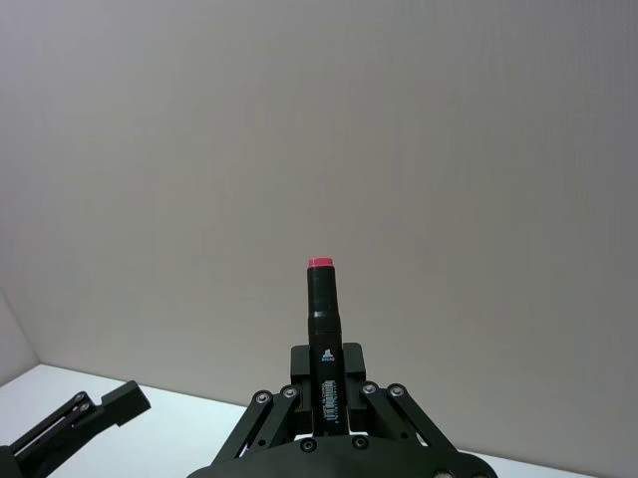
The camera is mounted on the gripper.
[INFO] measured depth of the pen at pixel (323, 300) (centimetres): 16.8
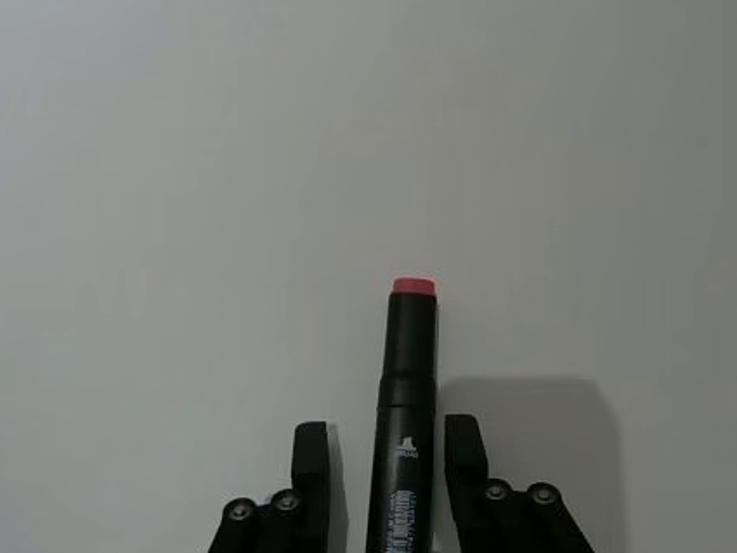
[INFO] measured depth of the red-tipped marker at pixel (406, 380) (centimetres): 16.8
